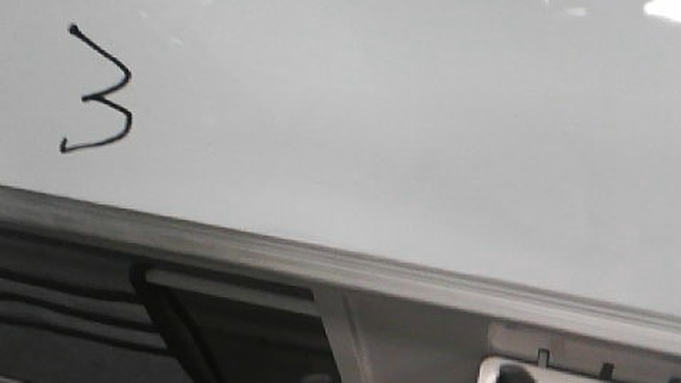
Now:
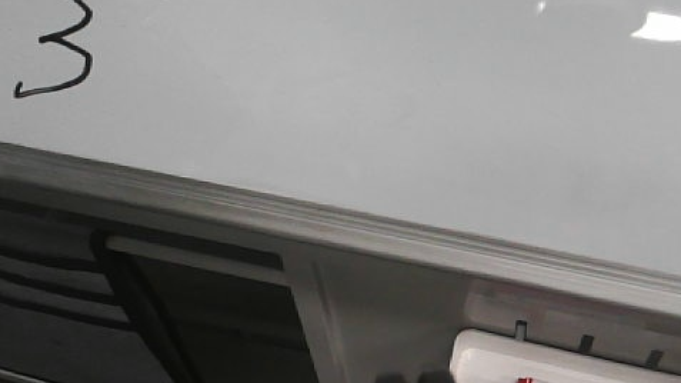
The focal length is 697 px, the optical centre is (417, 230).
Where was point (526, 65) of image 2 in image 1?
[544, 123]
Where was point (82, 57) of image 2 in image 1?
[123, 115]
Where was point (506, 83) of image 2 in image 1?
[525, 140]
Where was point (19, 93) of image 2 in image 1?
[65, 148]
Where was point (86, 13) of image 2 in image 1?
[125, 74]
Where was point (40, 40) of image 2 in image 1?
[83, 99]
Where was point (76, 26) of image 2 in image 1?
[116, 86]
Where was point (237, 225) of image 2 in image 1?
[273, 271]
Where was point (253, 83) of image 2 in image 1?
[286, 140]
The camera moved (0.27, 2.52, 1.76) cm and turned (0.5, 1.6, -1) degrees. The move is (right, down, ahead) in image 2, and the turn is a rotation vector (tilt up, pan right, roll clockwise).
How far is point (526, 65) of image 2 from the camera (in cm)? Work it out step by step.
In image 1: (544, 123)
Lens distortion: small
Without the rotation = (544, 123) rotated by (-0.5, -1.6, 1) degrees = (526, 132)
Disparity in y = 132 - 65 = 67 px
Pixels from centre = 132 - 230 = -98 px
Depth = (focal length * move down - pixels from centre * move ahead) / disparity = (697 * 2.52 - (-98) * 1.76) / 67 = (1756.44 - (-172.48)) / 67 = 1928.92 / 67 = 28.8 cm
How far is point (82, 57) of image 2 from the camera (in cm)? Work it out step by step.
In image 1: (123, 115)
Lens distortion: small
Without the rotation = (123, 115) rotated by (-0.5, -1.6, 1) degrees = (102, 115)
Disparity in y = 115 - 57 = 58 px
Pixels from centre = 115 - 230 = -115 px
Depth = (focal length * move down - pixels from centre * move ahead) / disparity = (697 * 2.52 - (-115) * 1.76) / 58 = (1756.44 - (-202.4)) / 58 = 1958.84 / 58 = 33.8 cm
